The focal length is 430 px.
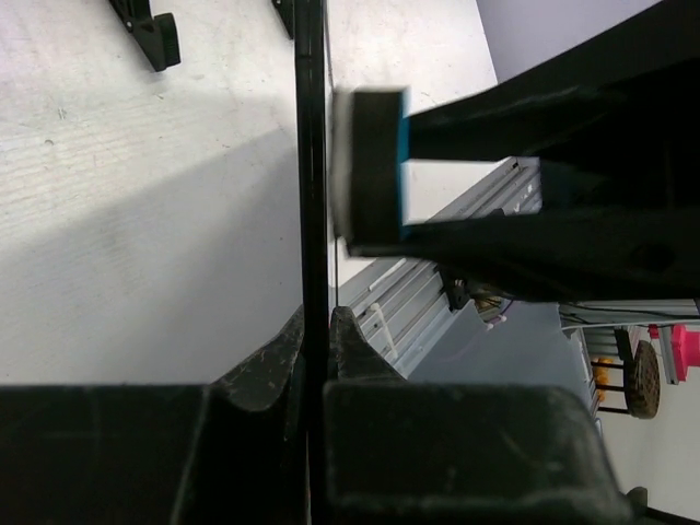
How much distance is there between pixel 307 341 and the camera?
104mm

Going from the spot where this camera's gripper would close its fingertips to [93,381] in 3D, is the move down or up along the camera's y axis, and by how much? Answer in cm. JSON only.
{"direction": "down", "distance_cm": 5.3}

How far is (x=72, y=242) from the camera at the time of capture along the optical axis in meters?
0.26

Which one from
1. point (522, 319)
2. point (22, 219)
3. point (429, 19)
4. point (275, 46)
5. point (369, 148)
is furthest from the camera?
point (522, 319)

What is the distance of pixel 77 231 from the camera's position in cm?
25.9

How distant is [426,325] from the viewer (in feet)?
1.70

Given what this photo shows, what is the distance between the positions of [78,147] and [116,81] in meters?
0.05

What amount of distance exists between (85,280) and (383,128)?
0.764 feet

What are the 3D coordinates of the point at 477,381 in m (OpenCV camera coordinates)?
(0.189, 0.160, 0.597)

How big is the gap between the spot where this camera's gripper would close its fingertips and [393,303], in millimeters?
333

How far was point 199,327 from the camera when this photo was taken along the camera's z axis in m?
0.31

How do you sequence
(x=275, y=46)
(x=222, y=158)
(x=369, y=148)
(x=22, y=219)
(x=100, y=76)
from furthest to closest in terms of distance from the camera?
(x=275, y=46) > (x=222, y=158) > (x=100, y=76) > (x=22, y=219) > (x=369, y=148)

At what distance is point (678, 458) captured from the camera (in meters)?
2.10

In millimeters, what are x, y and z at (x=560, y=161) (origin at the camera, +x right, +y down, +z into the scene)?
(81, -39, 158)

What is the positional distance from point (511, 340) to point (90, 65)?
63.7cm

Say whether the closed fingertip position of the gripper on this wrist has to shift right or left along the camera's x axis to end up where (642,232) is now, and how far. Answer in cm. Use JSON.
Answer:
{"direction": "right", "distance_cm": 7.7}

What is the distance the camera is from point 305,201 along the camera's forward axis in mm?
92

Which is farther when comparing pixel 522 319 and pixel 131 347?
pixel 522 319

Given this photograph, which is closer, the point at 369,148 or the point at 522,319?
the point at 369,148

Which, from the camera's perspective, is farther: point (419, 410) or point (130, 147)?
point (130, 147)

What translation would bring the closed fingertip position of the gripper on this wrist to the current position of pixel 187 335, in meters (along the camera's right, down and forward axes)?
(-0.104, 0.032, 0.156)

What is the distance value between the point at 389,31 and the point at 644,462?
259.2 cm

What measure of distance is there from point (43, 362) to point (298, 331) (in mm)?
209

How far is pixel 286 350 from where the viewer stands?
101 mm

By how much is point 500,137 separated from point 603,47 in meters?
0.04

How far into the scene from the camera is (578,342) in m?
0.90

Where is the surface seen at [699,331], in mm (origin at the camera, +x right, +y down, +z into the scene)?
(1075, 196, 1276)
